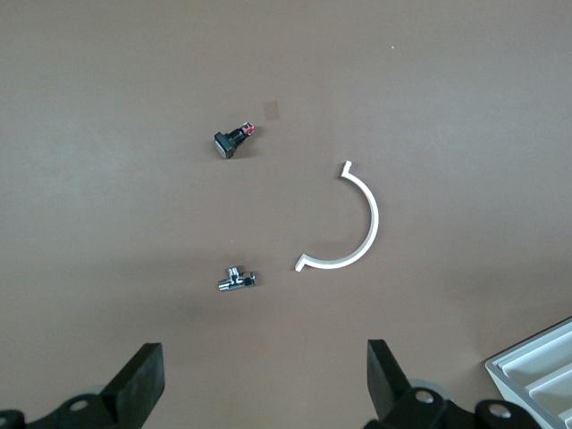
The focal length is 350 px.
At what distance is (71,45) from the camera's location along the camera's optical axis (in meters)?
0.558

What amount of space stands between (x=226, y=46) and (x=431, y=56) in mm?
323

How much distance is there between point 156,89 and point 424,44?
431 mm

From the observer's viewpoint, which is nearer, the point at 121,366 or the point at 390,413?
the point at 390,413

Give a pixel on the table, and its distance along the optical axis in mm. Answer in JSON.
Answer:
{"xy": [265, 385], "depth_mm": 600}

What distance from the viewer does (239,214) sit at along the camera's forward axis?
22.59 inches

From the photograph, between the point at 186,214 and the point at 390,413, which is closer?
the point at 390,413

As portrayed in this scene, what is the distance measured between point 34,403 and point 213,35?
710 mm

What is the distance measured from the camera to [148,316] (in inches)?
23.45

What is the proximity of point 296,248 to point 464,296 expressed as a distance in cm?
29.0

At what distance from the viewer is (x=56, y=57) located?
56.1cm

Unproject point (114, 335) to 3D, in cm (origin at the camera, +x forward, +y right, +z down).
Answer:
(60.1, -30.4, 20.5)

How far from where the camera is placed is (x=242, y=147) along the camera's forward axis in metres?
0.563

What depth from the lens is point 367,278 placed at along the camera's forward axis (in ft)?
1.886

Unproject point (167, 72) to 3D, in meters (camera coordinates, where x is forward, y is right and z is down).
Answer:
(0.556, -0.196, -0.235)

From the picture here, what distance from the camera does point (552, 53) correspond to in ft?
1.744

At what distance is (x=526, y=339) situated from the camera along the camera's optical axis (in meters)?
0.573
